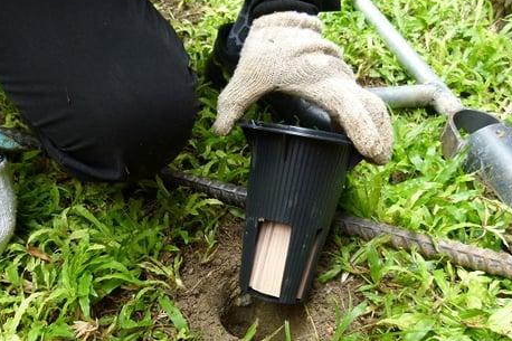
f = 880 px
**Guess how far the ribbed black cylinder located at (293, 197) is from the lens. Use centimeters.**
94.4 centimeters

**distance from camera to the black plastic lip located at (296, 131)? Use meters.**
0.899 meters

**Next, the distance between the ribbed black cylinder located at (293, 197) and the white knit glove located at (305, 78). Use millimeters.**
138 millimeters

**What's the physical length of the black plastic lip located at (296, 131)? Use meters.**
0.118 meters

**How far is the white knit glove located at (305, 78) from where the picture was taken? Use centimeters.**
97.6 centimeters

